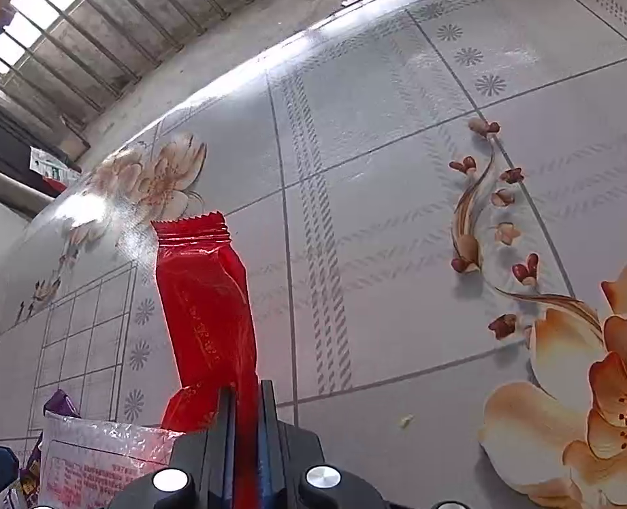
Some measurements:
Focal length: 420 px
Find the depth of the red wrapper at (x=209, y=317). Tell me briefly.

The estimated depth of the red wrapper at (x=209, y=317) from the camera is 4.1 in.

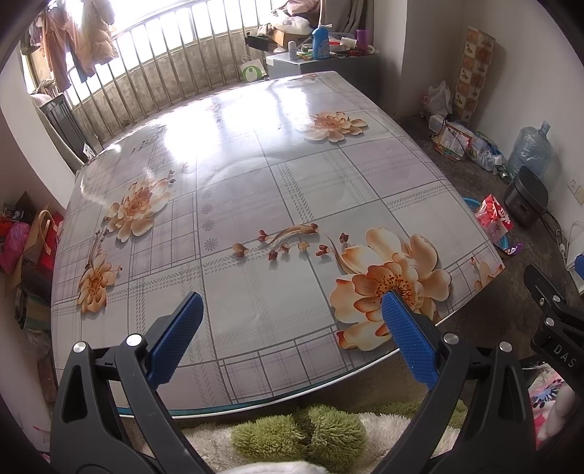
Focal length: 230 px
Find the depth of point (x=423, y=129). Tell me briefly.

The estimated depth of point (x=423, y=129) from the camera is 44.6 in.

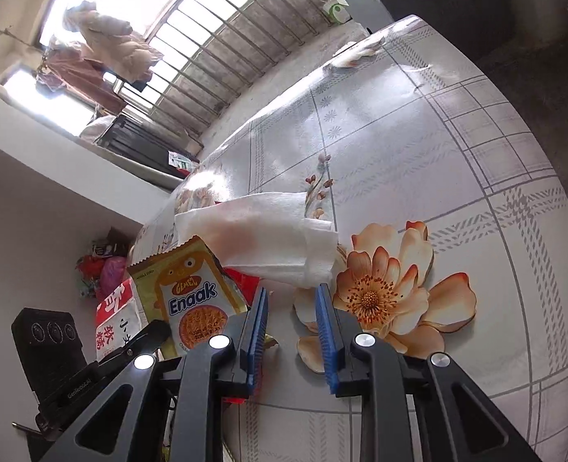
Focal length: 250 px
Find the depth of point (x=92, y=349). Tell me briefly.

The estimated depth of point (x=92, y=349) from the camera is 42.8 in.

